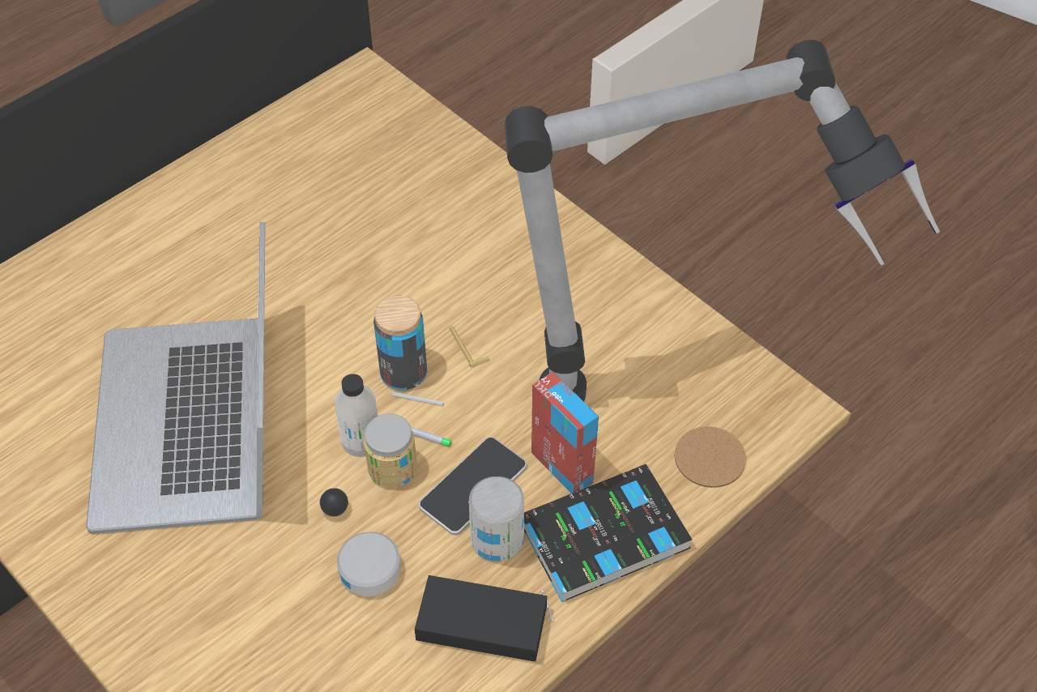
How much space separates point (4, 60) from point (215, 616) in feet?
8.086

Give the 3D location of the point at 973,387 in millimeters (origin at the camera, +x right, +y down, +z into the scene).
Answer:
(1025, 94, 3185)

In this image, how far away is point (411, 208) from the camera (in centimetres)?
234.9

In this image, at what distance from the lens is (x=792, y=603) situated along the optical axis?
2.858 metres

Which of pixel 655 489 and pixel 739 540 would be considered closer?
pixel 655 489

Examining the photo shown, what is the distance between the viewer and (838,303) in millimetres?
3333

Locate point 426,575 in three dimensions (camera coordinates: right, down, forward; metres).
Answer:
(-0.126, 0.314, 1.934)

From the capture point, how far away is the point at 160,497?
199.6cm

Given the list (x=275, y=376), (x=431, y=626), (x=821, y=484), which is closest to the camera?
(x=431, y=626)

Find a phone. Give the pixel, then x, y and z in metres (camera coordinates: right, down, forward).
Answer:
(462,479), at (-0.080, 0.190, 2.019)

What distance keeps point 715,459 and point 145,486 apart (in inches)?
32.16

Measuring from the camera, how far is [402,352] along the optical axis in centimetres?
204.2

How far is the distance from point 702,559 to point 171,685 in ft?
4.476

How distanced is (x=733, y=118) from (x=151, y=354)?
201.9cm

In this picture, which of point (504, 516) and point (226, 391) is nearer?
point (504, 516)

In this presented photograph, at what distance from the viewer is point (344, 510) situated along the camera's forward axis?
6.481ft

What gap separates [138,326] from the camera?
7.206 ft

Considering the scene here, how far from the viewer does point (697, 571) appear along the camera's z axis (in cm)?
290.1
